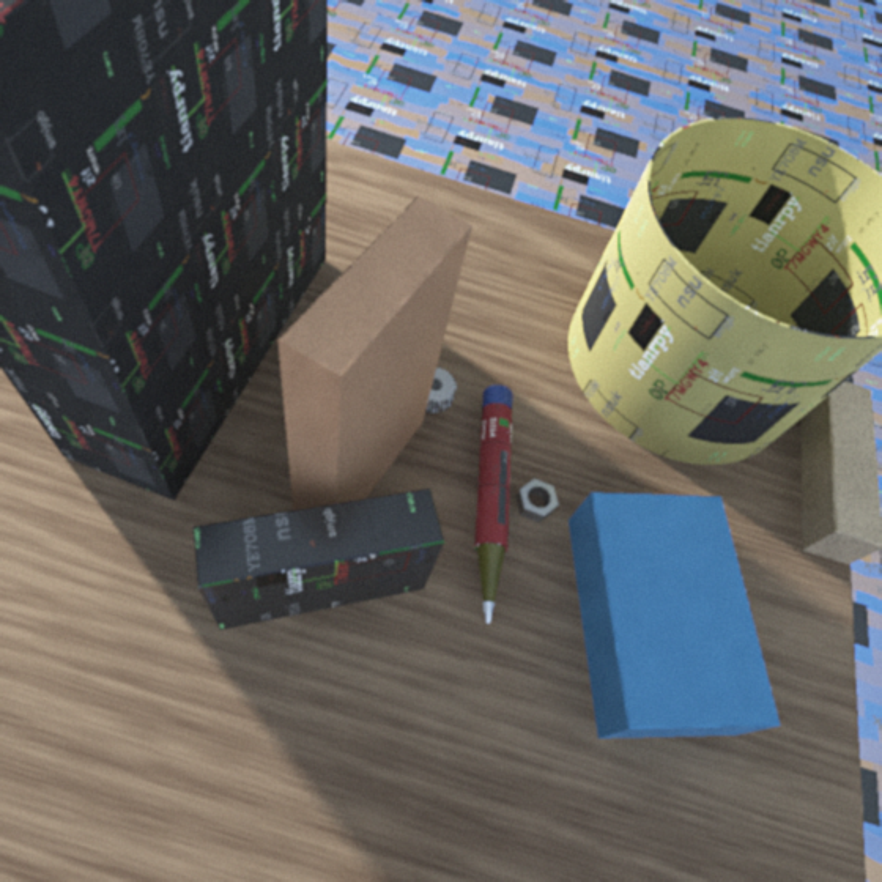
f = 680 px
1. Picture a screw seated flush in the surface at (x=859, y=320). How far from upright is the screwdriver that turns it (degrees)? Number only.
90
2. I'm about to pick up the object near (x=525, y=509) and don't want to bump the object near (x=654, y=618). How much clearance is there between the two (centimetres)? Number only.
0.8
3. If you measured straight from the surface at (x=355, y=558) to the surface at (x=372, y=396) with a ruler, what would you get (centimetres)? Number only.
5.5
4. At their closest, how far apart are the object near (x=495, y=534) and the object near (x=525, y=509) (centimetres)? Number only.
0.5
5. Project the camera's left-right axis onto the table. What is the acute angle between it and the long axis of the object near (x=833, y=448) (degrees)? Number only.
75
